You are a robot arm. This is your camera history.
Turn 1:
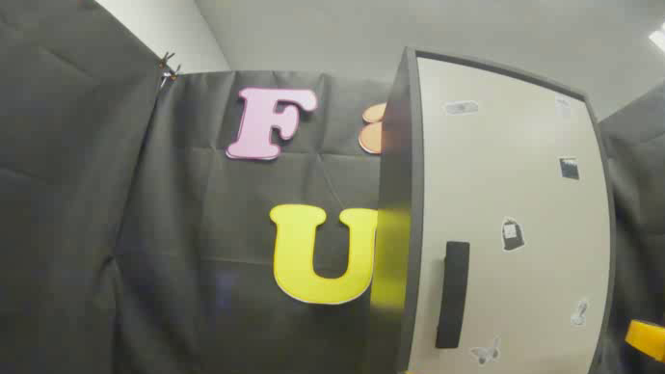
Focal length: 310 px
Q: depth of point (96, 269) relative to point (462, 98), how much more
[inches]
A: Approx. 9.1 inches.
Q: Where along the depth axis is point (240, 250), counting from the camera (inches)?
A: Approx. 33.1 inches.
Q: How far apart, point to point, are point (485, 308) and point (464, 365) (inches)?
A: Approx. 3.6 inches.
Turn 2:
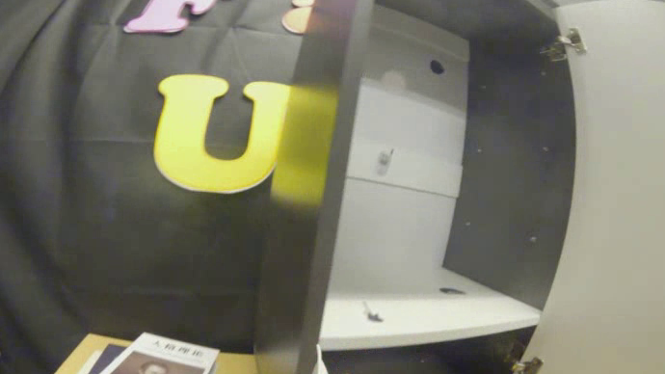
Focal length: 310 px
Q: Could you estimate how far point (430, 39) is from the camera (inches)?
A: Approx. 24.1 inches.
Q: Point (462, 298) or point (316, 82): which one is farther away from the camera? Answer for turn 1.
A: Point (316, 82).
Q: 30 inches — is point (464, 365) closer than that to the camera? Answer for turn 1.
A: Yes.
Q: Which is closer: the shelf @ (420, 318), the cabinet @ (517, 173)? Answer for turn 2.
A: The shelf.
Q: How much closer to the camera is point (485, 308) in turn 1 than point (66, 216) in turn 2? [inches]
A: 7.1 inches.
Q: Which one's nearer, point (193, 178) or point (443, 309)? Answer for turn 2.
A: Point (443, 309).
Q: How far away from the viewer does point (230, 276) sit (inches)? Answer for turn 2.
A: Approx. 25.8 inches.
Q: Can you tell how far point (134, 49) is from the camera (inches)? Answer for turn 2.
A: Approx. 23.7 inches.
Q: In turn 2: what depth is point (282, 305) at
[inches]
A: Approx. 11.5 inches.
